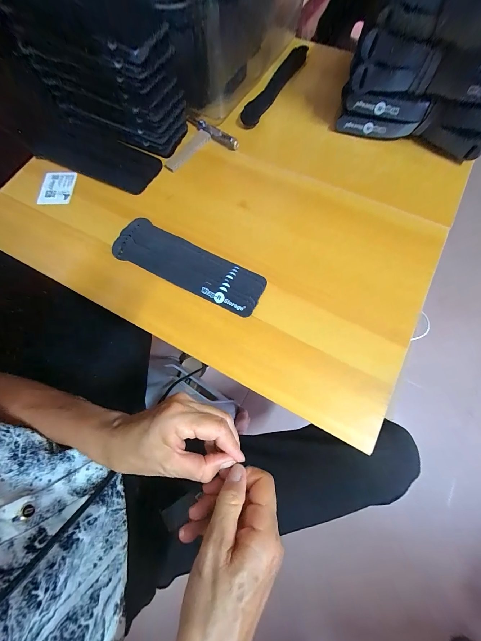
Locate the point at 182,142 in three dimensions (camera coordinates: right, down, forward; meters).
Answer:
(-0.094, -0.289, 0.387)

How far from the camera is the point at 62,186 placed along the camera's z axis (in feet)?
1.168

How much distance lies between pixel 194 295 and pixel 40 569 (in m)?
0.253

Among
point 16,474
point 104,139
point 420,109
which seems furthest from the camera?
point 104,139

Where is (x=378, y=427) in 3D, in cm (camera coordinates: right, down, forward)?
(14.1, 10.9, 24.4)

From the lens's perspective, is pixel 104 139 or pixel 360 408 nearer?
pixel 360 408

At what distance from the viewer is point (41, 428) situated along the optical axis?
0.231m

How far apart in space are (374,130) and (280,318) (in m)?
0.325

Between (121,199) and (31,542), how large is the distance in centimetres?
38.0

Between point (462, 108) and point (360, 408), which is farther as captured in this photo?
point (462, 108)

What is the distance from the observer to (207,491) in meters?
0.216

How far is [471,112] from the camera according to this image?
0.306 meters

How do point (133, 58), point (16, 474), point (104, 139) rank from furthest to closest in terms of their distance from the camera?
point (104, 139), point (133, 58), point (16, 474)

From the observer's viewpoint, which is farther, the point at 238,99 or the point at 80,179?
the point at 238,99

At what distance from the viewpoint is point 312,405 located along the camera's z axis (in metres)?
0.253

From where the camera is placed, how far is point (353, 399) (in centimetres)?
25.6

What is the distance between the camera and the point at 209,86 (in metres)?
0.383

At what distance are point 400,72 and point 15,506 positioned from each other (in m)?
0.589

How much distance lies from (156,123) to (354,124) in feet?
0.945

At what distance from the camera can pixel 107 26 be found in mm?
245

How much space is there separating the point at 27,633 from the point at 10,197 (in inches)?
18.57

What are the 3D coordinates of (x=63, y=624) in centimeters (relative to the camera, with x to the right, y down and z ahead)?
(-12.4, 21.3, 16.7)

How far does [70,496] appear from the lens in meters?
0.214
